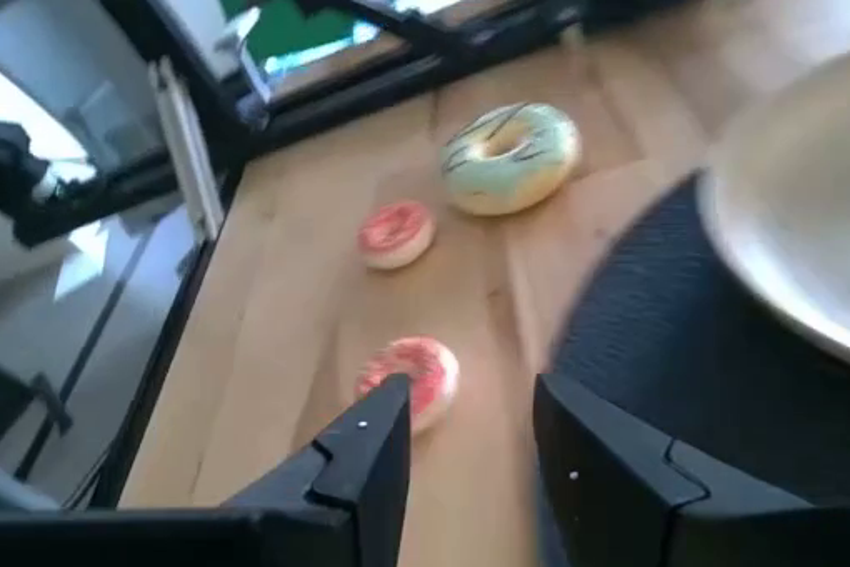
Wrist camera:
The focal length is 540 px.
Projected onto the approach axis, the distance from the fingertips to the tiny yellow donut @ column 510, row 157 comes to 22cm.
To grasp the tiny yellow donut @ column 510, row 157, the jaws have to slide right.
